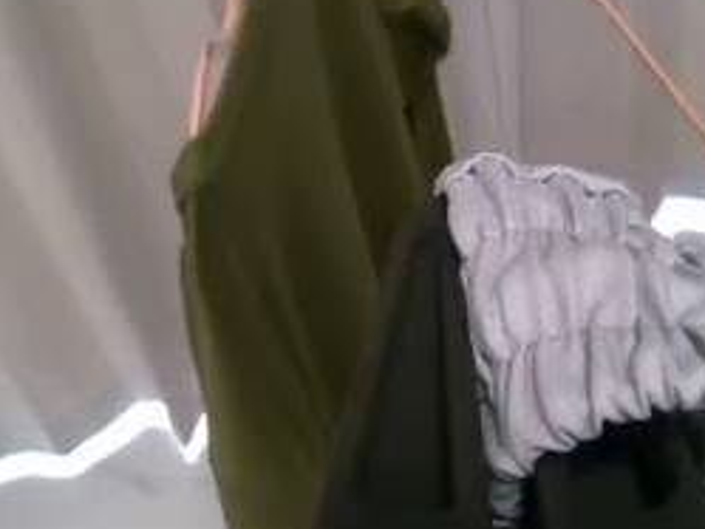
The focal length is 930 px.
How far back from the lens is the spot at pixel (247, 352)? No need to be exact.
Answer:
34 centimetres
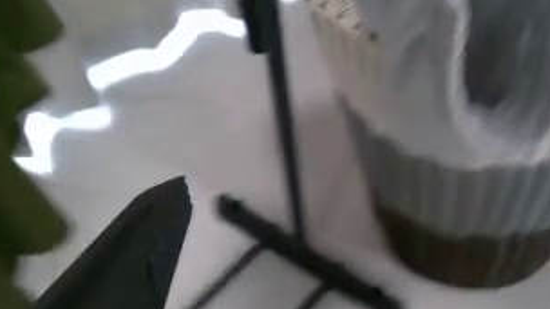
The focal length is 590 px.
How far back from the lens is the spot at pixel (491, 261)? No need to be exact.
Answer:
84 centimetres
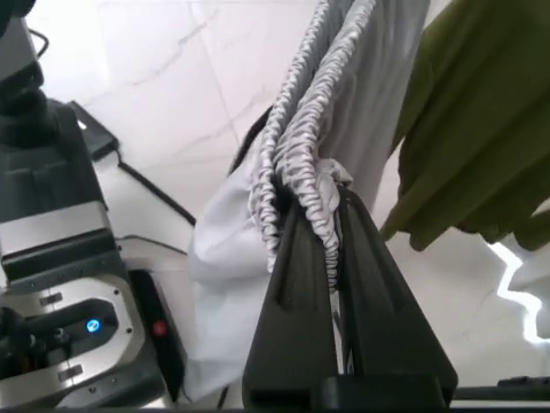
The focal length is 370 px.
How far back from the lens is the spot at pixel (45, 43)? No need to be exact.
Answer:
132 centimetres
